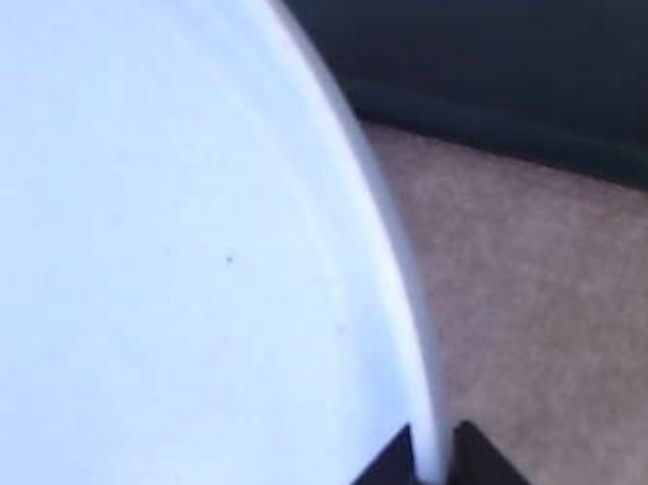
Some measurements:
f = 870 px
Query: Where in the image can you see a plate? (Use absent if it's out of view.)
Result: <49, 280>
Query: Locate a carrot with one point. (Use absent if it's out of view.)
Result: absent
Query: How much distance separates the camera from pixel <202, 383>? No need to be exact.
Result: 15 cm
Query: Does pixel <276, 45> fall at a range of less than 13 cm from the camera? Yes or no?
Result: Yes
